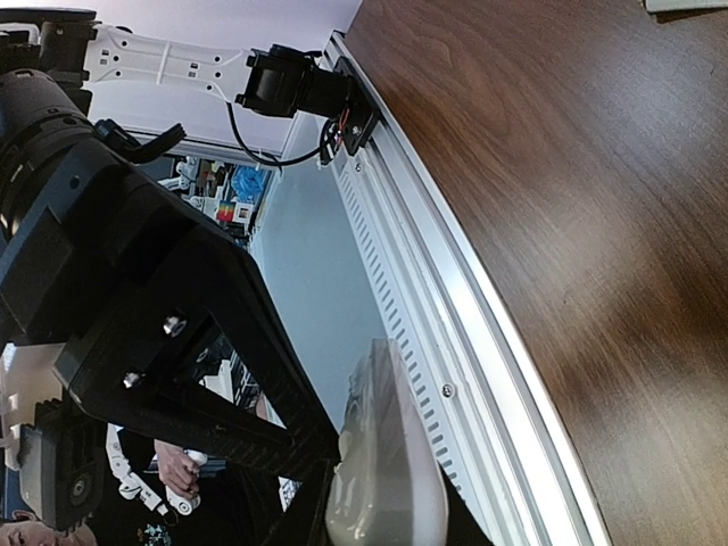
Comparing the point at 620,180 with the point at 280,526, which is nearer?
the point at 280,526

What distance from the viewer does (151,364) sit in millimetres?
96

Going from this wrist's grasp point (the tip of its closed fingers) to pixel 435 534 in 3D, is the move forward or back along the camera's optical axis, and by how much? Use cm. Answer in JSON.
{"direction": "back", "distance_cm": 3.4}

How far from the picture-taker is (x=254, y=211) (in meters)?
0.932

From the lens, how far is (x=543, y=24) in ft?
0.720

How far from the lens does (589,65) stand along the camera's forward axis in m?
0.189

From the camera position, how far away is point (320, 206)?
54.1 cm

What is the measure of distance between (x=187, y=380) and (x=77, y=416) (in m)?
0.049

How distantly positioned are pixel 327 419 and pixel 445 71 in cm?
32.0

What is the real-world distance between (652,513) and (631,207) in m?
0.161

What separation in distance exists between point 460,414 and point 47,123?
0.960 feet

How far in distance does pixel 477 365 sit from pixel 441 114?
0.700ft

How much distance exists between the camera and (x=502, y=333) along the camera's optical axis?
243mm

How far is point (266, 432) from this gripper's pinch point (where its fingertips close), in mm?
39

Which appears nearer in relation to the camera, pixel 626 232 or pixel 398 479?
pixel 398 479

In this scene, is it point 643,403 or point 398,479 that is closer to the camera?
point 398,479

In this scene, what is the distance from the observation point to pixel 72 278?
75 millimetres

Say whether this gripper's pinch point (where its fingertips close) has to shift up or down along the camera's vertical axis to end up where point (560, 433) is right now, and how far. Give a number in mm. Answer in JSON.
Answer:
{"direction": "down", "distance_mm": 41}

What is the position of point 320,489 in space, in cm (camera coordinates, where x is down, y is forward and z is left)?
(4.8, 7.5, 1.1)

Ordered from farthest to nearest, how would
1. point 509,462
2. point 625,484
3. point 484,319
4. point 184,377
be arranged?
point 484,319 → point 509,462 → point 625,484 → point 184,377

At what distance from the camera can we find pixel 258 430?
0.111 meters

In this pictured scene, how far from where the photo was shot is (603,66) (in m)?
0.181

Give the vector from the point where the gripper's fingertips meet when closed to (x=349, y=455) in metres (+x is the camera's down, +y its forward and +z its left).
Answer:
(-0.014, -0.014, 0.006)

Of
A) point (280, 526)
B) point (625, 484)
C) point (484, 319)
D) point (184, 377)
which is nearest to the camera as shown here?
point (280, 526)

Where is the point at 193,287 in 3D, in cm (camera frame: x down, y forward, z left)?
(0.4, 9.3, 4.6)

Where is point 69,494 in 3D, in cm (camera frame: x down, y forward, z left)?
(8.6, 9.9, 11.5)

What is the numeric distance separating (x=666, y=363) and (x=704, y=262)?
0.171 ft
